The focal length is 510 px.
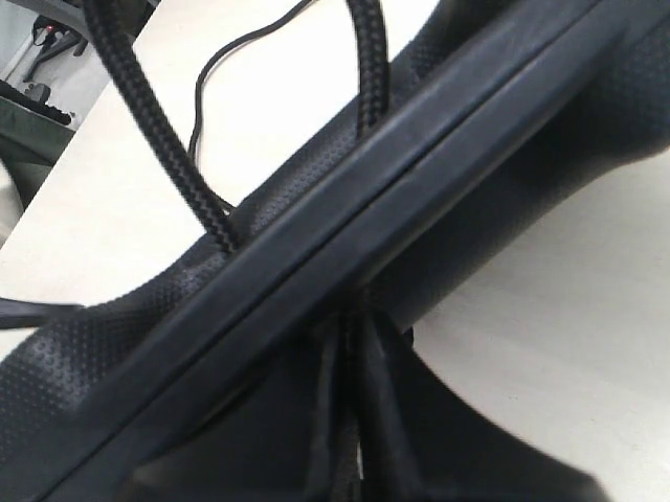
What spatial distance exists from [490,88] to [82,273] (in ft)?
1.56

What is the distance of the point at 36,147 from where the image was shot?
0.71 m

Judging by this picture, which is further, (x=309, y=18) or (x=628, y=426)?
(x=309, y=18)

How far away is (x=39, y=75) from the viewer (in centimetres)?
316.1

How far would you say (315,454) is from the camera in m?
0.06

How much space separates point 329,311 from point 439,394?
0.03m

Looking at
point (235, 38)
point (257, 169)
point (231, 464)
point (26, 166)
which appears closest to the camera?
point (231, 464)

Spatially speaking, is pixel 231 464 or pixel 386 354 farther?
pixel 386 354

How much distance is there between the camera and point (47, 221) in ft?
1.89

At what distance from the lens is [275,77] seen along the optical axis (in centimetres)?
47.9

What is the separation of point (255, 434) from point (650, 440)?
0.20 meters

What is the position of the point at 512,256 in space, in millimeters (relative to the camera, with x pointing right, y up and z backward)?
(95, -14, -274)

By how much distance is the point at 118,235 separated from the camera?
484 mm

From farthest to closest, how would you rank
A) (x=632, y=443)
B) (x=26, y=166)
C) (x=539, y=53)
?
1. (x=26, y=166)
2. (x=632, y=443)
3. (x=539, y=53)

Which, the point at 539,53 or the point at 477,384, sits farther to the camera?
the point at 477,384

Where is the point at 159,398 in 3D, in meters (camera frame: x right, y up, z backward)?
(-0.034, -0.033, -0.101)

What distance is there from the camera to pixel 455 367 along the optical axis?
0.26 meters

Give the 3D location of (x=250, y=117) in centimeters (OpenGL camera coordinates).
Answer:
(-7.5, 10.2, -46.7)

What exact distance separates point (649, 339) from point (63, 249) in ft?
1.67

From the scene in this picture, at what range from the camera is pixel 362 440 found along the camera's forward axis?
0.10 metres

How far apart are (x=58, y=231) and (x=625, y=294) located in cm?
52.9

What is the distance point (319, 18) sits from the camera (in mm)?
489

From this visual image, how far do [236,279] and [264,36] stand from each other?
18.90 inches
